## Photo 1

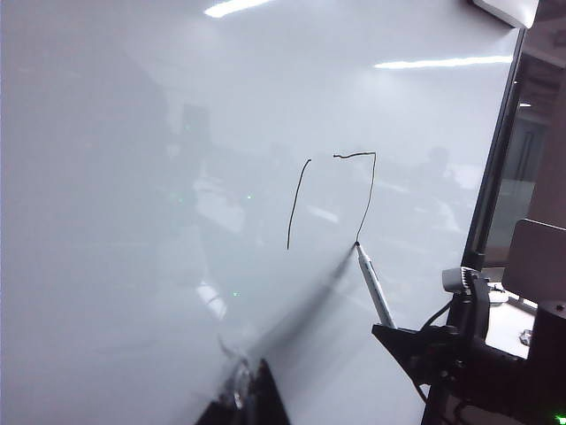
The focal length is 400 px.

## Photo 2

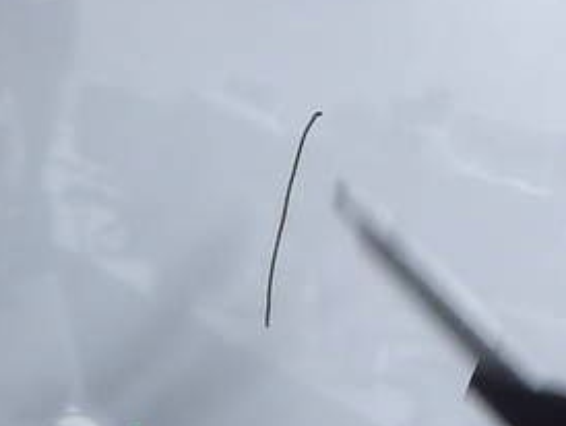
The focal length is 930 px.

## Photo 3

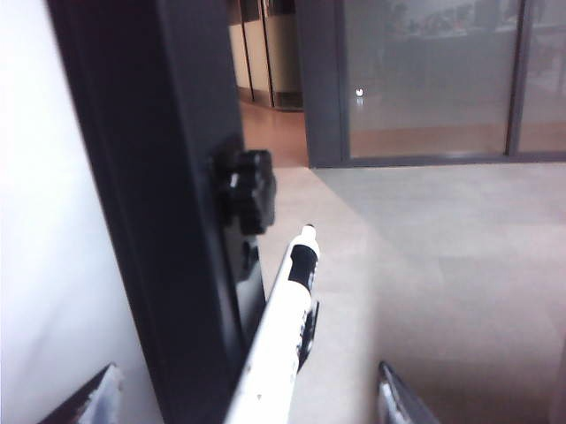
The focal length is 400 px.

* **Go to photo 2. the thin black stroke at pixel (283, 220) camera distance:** 427 millimetres
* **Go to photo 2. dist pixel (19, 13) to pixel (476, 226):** 265 millimetres
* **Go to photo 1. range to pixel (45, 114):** 288 millimetres
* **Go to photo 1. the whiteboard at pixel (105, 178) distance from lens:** 322 millimetres
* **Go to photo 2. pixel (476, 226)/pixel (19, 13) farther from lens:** pixel (476, 226)
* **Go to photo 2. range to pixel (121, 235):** 382 millimetres
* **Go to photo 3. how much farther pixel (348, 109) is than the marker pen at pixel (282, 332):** 2633 millimetres
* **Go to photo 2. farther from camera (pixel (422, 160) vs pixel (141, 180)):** pixel (422, 160)
